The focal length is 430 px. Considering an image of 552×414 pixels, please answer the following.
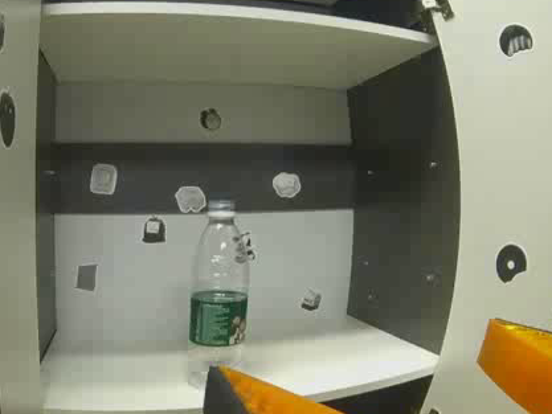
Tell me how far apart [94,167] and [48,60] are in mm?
189

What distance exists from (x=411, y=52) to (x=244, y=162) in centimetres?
31.1

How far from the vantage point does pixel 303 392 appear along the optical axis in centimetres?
41.8

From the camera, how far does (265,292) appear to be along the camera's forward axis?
0.67 m

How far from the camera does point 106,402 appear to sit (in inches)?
13.78

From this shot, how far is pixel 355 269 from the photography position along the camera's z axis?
715 mm

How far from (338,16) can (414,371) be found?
2.025ft

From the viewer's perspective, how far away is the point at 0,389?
183 millimetres

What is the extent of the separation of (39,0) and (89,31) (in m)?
0.09

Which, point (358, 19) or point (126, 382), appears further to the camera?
point (358, 19)

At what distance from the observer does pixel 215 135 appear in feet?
2.06

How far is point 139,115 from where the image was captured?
1.907 feet

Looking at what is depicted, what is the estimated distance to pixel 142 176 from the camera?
22.98 inches

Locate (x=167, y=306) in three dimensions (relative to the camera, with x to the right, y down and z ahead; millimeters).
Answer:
(-155, 171, 606)

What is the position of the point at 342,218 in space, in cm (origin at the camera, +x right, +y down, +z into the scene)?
(11.4, 2.3, 71.4)

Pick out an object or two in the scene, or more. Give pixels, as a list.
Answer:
- clear plastic bottle [219, 286]

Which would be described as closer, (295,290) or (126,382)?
(126,382)
